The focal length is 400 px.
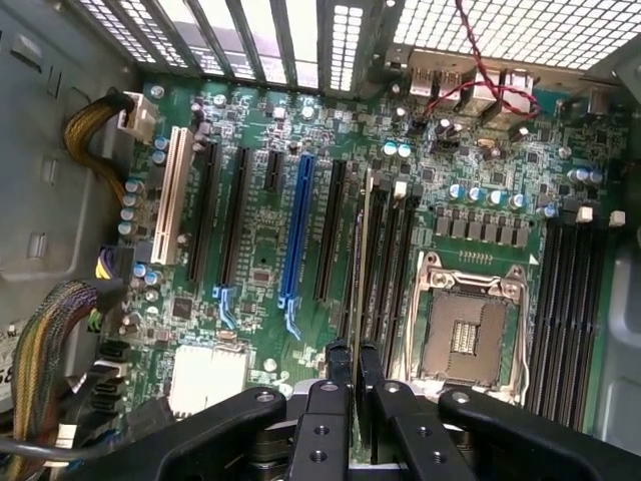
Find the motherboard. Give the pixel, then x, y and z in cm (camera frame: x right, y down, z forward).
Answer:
(255,251), at (-4.2, 0.4, 25.7)

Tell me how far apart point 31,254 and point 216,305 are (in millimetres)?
105

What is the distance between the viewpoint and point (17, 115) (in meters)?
0.172

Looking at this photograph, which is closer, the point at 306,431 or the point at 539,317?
the point at 306,431

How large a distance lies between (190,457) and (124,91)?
0.795 ft

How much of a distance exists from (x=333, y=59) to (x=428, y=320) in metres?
0.165

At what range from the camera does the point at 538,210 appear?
0.256m

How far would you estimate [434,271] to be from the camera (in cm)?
25.0

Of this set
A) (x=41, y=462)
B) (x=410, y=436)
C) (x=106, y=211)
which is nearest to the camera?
(x=410, y=436)

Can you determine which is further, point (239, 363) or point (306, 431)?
point (239, 363)

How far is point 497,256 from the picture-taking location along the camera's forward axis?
25.5cm

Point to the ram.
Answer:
(359, 251)

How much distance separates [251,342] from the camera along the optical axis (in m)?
0.255

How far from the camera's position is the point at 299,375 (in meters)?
0.254

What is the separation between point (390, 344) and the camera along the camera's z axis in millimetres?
251

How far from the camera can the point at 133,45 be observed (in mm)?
226

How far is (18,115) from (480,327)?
0.273 metres

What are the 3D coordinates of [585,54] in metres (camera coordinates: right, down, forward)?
(0.140, -0.100, 0.205)

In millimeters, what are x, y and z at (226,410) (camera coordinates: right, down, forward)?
(-22, 40, 94)
